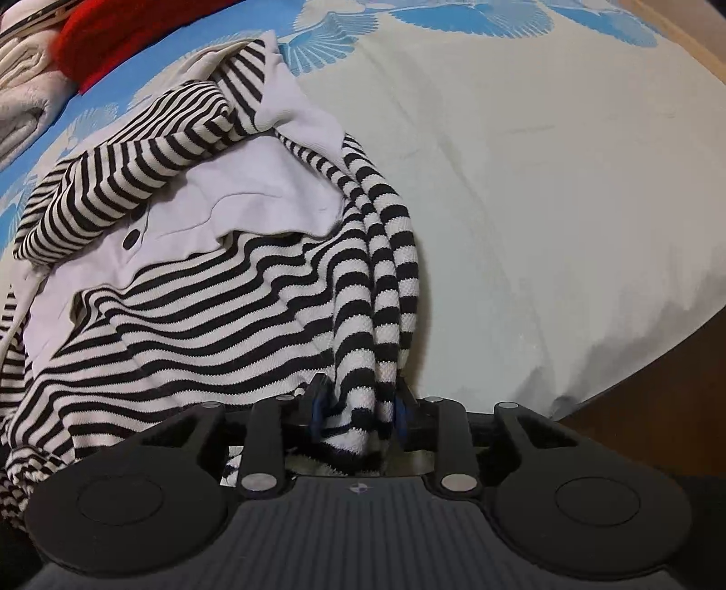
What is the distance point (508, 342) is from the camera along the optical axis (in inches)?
6.75

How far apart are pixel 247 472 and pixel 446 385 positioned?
12.8cm

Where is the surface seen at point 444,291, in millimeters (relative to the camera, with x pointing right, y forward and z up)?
(46, 188, 7)

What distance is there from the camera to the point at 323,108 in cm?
27.1

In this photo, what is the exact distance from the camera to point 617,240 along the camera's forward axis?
18.3 cm

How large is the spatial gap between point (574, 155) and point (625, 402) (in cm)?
18.9

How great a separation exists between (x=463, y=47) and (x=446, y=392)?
367 millimetres

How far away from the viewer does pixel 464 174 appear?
21.8cm

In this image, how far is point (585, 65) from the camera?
266 mm

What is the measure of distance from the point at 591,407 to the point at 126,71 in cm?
96.0

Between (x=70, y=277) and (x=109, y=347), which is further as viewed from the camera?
(x=70, y=277)

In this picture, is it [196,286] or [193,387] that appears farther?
[196,286]

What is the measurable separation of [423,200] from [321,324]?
10.4 centimetres

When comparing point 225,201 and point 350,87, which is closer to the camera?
point 225,201

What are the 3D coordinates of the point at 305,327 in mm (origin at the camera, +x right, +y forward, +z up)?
(-30, 181, -12)

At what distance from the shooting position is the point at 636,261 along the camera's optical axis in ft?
0.576

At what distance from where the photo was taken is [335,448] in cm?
10.5

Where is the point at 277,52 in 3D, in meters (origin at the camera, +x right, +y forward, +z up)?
(-0.096, 0.296, 0.283)

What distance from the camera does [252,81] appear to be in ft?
0.898

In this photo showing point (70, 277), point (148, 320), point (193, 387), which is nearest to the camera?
point (193, 387)

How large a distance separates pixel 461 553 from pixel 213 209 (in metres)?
0.239

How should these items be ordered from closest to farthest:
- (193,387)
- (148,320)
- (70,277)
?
(193,387) → (148,320) → (70,277)

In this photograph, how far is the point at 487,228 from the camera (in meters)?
0.199
